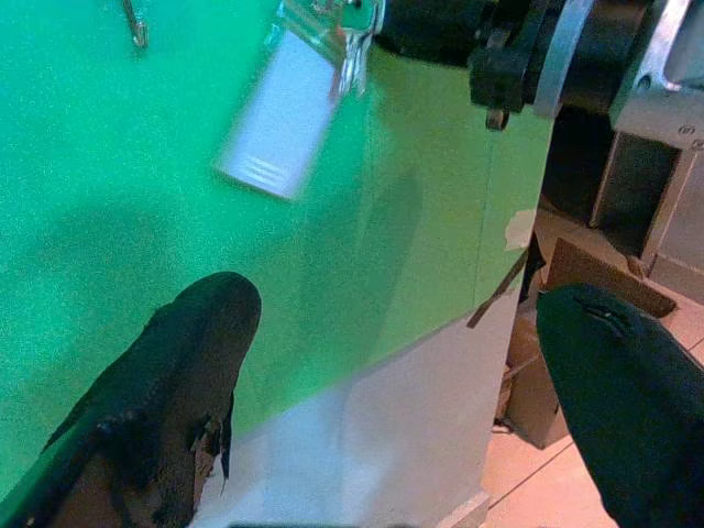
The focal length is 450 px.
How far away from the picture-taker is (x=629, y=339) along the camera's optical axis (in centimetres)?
7.2

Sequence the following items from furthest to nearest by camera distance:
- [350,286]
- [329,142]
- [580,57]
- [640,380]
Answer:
[350,286] > [329,142] > [580,57] > [640,380]

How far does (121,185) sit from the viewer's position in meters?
0.221

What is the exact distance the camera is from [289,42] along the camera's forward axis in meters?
0.228

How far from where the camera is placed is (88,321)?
9.59 inches

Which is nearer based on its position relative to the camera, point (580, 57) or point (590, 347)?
point (590, 347)

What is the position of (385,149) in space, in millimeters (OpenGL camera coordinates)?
(20, 77, -301)

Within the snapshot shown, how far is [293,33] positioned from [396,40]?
5.3 cm

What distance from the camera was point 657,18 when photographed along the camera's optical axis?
0.152m

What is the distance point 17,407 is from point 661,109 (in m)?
0.334

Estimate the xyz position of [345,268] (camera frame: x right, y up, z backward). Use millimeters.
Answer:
(-8, -4, -334)

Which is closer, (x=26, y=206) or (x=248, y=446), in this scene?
(x=26, y=206)

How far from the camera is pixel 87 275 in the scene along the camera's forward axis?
0.762ft

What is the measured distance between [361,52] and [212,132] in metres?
0.089

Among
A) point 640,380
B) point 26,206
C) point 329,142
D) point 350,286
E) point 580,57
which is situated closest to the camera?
point 640,380

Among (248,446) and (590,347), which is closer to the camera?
(590,347)

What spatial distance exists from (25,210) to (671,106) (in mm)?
268

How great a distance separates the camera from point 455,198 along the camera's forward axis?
1.207ft

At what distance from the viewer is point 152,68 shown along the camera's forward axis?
0.671 ft

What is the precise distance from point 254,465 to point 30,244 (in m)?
0.257

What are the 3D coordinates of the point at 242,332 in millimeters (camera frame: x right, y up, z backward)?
(-23, -14, -90)

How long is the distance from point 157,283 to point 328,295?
0.124 metres

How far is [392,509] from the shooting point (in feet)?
1.924
